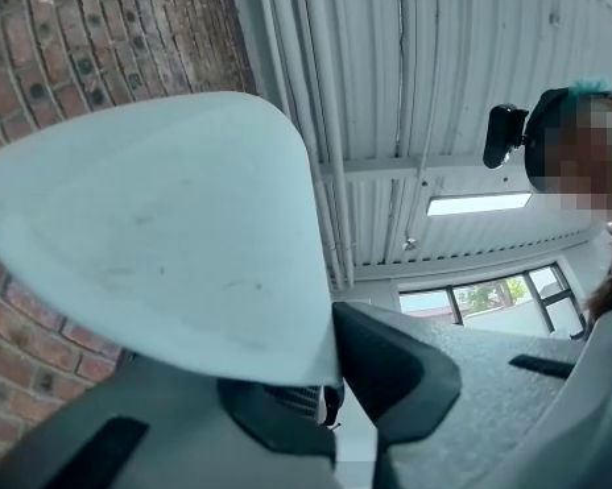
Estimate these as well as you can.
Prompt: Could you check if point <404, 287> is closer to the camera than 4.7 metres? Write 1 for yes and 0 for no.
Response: 1

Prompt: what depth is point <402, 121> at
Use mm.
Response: 1289 millimetres, roughly.

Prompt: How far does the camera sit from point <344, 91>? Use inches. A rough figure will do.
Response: That's 47 inches.

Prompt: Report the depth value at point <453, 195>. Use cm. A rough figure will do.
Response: Around 140 centimetres.

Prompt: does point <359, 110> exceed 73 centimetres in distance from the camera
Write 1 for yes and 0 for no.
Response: 1

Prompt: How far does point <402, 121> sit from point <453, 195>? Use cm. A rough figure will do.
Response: Roughly 77 centimetres in a straight line.

